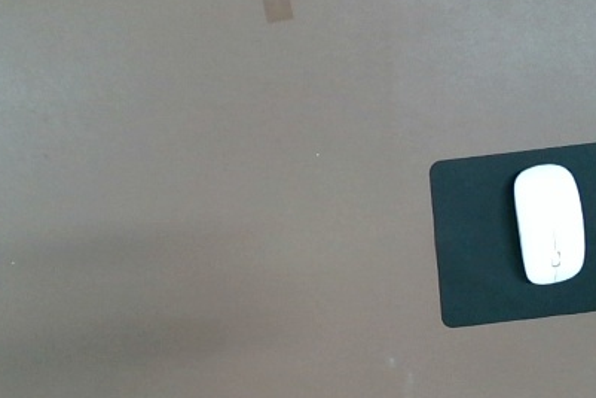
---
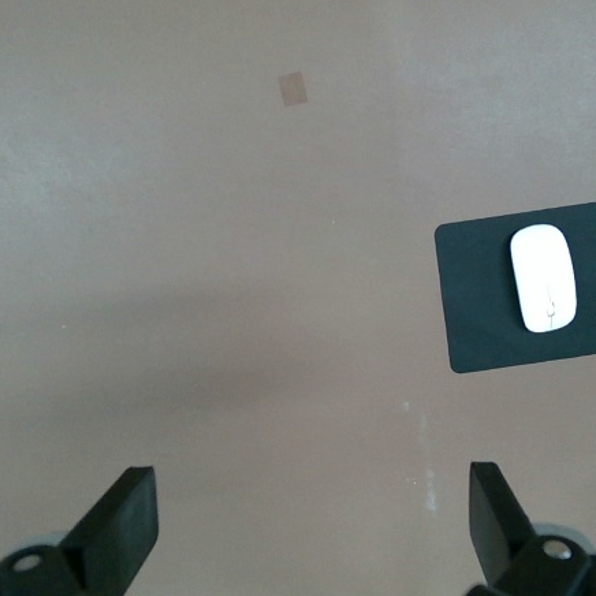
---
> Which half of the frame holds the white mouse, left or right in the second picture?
right
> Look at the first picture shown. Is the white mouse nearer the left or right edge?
right
